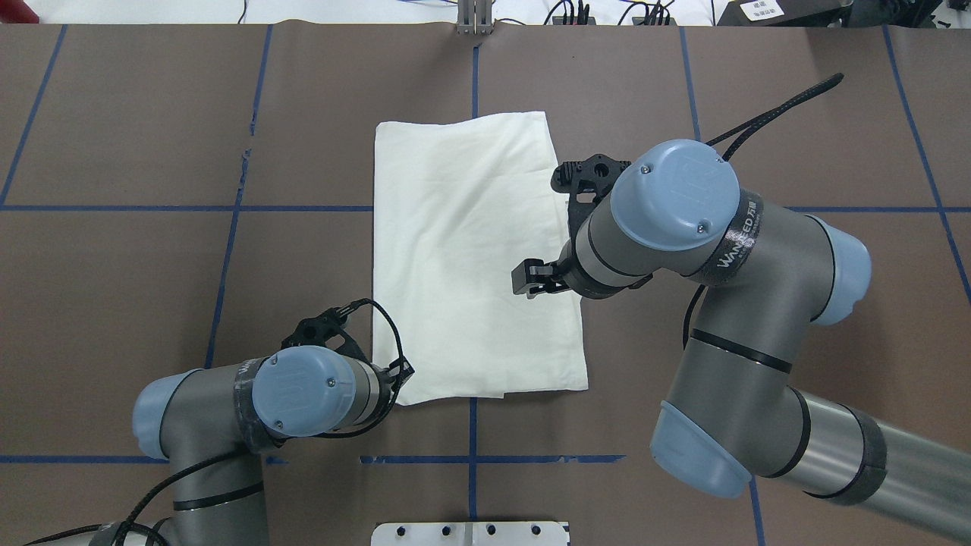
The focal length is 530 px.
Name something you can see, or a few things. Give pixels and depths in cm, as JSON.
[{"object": "aluminium frame post", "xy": [474, 17], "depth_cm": 99.2}, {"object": "black power adapter", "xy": [733, 13], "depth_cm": 112.5}]
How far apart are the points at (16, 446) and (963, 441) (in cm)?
137.0
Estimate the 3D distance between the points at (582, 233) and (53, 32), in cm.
115.3
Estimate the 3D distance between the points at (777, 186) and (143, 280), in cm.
107.1
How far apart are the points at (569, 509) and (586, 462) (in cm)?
6.7
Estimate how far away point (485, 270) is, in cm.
85.3
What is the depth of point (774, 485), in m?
0.75
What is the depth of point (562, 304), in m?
0.83
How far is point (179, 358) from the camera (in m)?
0.80
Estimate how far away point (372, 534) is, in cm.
71.2
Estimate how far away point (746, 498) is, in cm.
74.0
